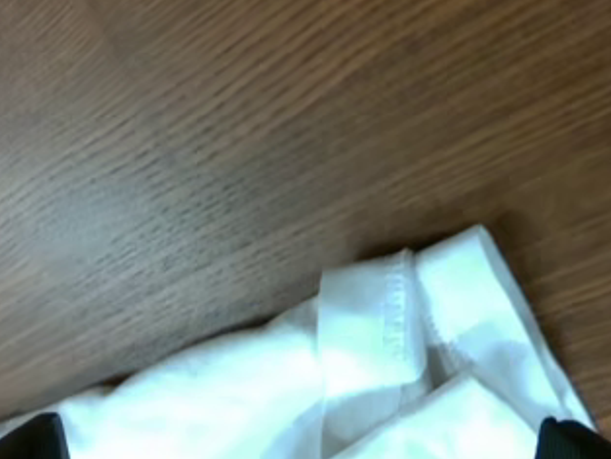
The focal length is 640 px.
Give me the difference in range between point <38, 305> and point <203, 157>, the first being farther.
(1) 6.7cm
(2) 4.1cm
=> 2
Less than 9cm from the camera: is that where point <207, 151> is?
(1) No
(2) Yes
=> 1
Please report the distance between the lens and point <473, 151>.
(1) 8.7cm
(2) 17.3cm
(3) 4.4cm
=> 2
From where this photo was taken, how far away is point <254, 223>?
(1) 20.2cm
(2) 80.9cm
(3) 162.1cm
(4) 40.4cm
=> 1
Find the real distance, not the image one, between point <147, 131> and point <241, 221>.
(1) 4.3cm
(2) 27.9cm
(3) 14.9cm
(4) 8.0cm
=> 1
If you measured straight from point <38, 305> to point <203, 157> with a ruler, what would you get?
(1) 17.8cm
(2) 9.6cm
=> 2
distance camera point <241, 221>
(1) 92.0cm
(2) 20.4cm
(3) 43.3cm
(4) 195.6cm
=> 2
